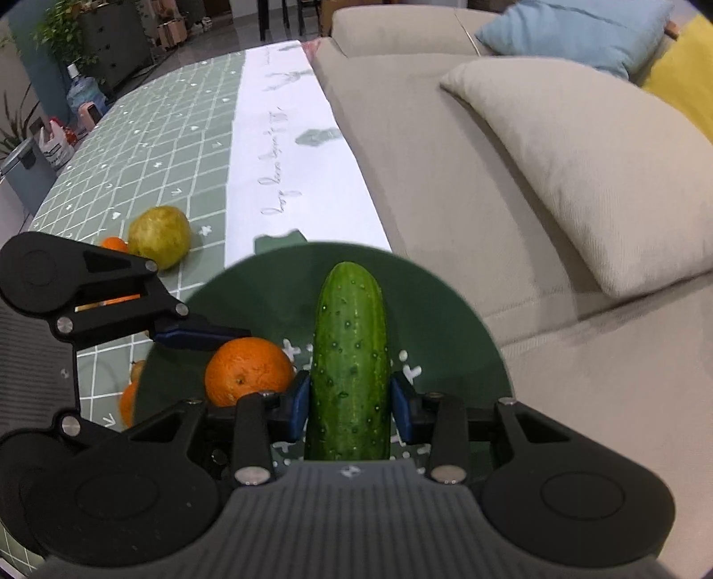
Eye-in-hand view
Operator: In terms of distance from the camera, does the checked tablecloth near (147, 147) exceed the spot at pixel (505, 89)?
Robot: Yep.
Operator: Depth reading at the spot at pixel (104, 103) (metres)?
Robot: About 1.684 metres.
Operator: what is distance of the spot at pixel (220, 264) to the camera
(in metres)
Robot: About 0.295 metres.
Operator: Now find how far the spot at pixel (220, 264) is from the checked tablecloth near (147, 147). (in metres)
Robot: About 0.360 metres.
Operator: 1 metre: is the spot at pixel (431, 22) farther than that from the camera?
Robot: Nope.
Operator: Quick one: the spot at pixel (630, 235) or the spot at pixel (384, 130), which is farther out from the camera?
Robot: The spot at pixel (384, 130).
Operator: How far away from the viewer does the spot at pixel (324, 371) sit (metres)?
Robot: About 0.127 metres.
